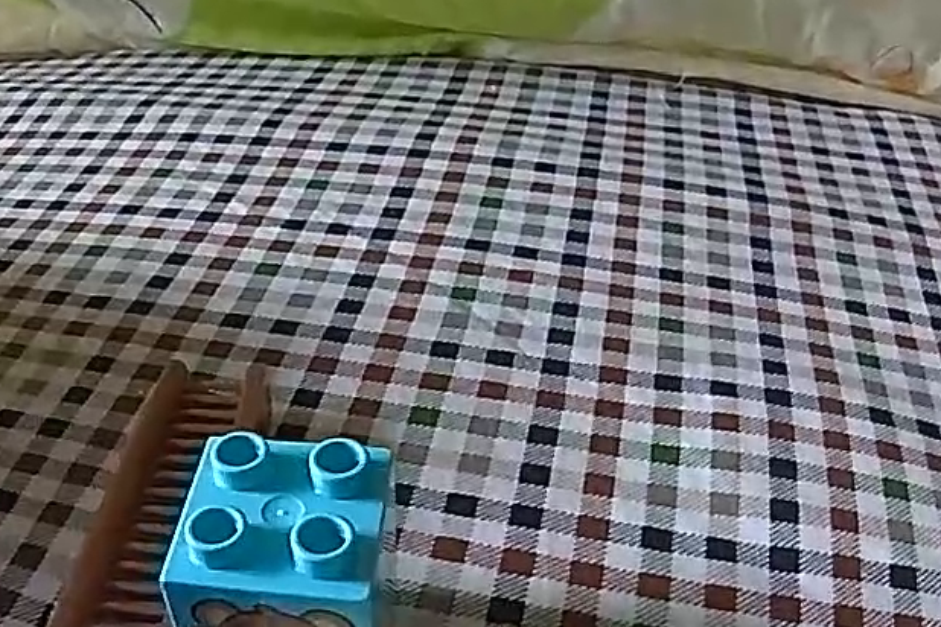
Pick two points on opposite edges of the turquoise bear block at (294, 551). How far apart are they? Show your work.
True size ≈ 3.0 cm
Edge pixels: (171, 545), (377, 556)
Apparent size = sqrt((377 - 171)^2 + (556 - 545)^2) = 206 px
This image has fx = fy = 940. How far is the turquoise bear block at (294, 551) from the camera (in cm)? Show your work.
Depth = focal length * true size / apparent size = 940 * 3.0 / 206 = 13.7 cm
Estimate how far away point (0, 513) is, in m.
0.195
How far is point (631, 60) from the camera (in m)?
0.330
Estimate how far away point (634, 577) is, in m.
0.174
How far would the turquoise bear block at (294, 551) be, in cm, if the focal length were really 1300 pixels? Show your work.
Depth = focal length * true size / apparent size = 1300 * 3.0 / 206 = 18.9 cm
